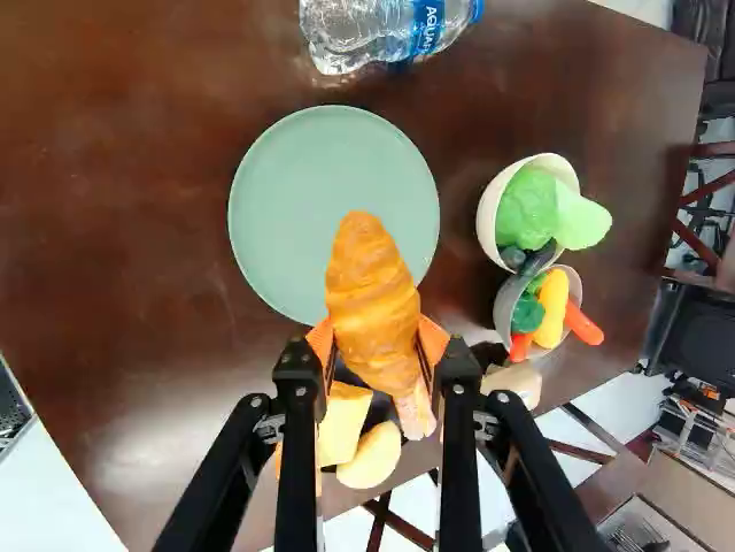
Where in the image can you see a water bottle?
(384, 30)

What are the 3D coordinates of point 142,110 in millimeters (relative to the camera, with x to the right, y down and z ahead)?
(-208, -156, 239)

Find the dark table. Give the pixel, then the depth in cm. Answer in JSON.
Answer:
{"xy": [125, 150], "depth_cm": 24.1}

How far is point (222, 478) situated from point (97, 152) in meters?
0.302

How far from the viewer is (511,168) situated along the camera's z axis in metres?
0.350

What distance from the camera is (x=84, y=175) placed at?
235 millimetres

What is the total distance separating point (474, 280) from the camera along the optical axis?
450 millimetres

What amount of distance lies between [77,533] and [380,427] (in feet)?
4.943

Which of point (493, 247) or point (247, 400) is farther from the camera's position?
point (493, 247)

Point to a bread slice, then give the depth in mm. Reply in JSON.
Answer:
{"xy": [342, 423], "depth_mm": 372}

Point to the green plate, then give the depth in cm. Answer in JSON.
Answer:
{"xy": [294, 201], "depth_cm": 30.7}

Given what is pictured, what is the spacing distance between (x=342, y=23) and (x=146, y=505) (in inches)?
23.03

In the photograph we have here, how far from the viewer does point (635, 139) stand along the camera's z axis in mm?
509

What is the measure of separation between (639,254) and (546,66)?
0.496m

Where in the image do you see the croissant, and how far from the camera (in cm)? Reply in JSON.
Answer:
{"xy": [370, 301], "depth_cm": 16.5}

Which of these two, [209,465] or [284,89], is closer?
[209,465]

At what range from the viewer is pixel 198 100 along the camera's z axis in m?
0.252

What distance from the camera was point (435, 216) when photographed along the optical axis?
36.8 cm

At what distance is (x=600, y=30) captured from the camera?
15.85 inches

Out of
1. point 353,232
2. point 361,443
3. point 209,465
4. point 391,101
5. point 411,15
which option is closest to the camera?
point 209,465

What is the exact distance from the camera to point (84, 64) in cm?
21.4

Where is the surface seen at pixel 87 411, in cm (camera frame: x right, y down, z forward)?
(-31.1, 13.4, 28.6)
